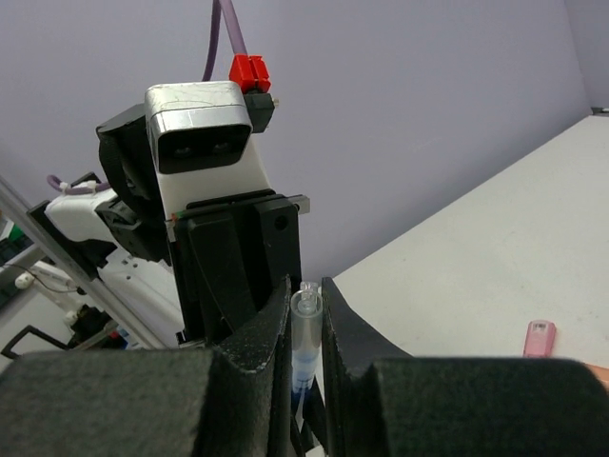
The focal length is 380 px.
Operator: Check whether pixel column 459, row 109 lies at a greater depth than pixel column 450, row 317.
Robot: yes
Operator: Please give distance of pixel column 29, row 306 from pixel column 173, row 28. Roughly is fine. Don't use digits.
Robot: two hundred fifty centimetres
Operator: Estimate the true distance between pixel column 433, row 167 and pixel column 31, row 38. Roughly is fine. Don't use digits.
Robot: seventy-three centimetres
Operator: Which is the far one, pixel column 31, row 38 or pixel column 29, row 306?
Robot: pixel column 29, row 306
Operator: I wonder if pixel column 173, row 28 is further away from the camera than pixel column 433, row 167.
Robot: no
